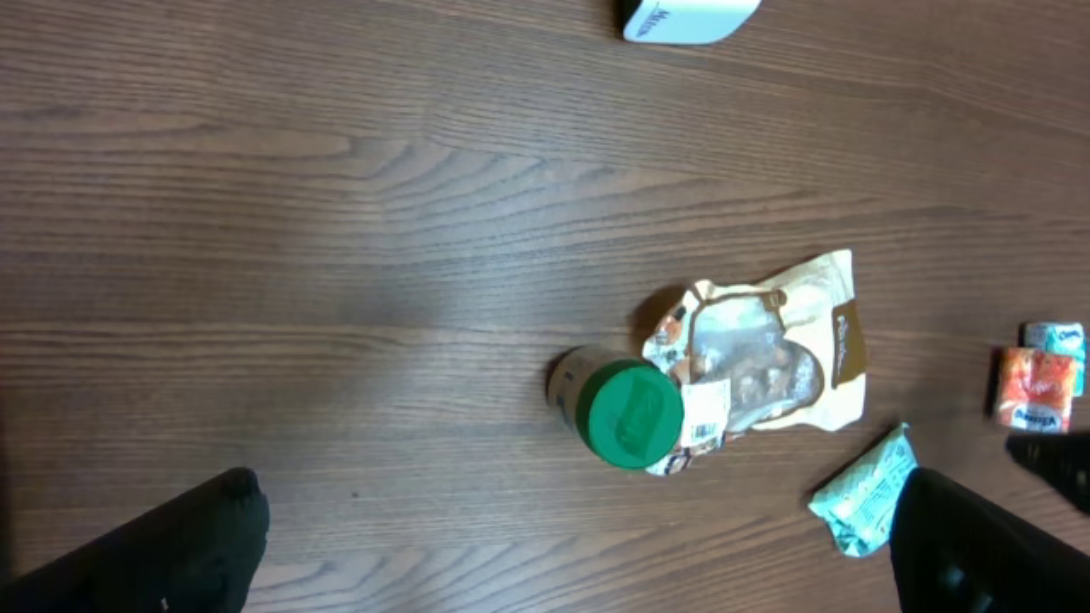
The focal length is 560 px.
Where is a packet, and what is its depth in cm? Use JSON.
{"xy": [854, 503], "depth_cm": 49.1}
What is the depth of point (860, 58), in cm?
47.1
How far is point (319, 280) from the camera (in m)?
0.357
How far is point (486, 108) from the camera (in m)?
0.380
